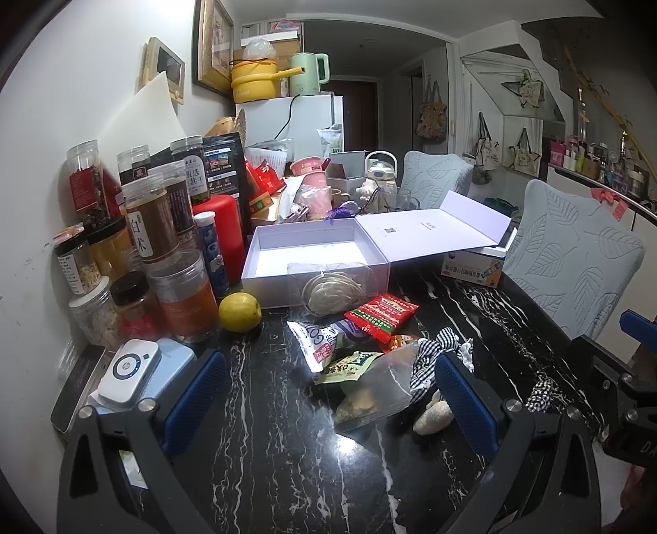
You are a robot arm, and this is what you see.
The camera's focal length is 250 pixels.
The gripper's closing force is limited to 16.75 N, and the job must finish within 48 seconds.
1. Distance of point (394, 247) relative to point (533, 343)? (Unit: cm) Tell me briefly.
~28.1 cm
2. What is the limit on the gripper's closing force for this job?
The closing force is limited to 16.75 N.
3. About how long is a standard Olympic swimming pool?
A standard Olympic swimming pool is 50 metres long.
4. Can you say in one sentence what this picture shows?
It shows a cluttered black marble-patterned table with jars, snack packets and an open box, seen from between black gripper parts with blue pads.
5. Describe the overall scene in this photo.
A dark, white-veined table is crowded with jars, packets, an open pale box and assorted household items. Patterned grey chairs stand around it, and bags hang on the wall in the background. Black gripper parts with blue pads reach in from the bottom and sides.
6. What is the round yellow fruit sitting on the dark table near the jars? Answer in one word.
Lemon
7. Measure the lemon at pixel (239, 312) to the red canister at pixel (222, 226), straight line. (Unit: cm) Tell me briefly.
Estimated: 16.5 cm.
